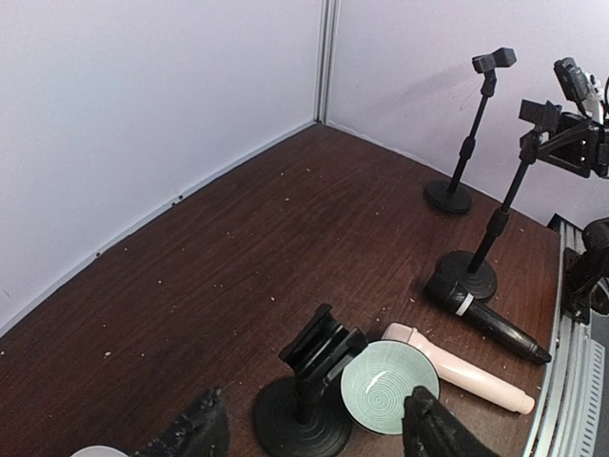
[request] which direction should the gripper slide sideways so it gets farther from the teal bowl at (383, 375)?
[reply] Left.
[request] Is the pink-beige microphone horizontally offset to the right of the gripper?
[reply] Yes.
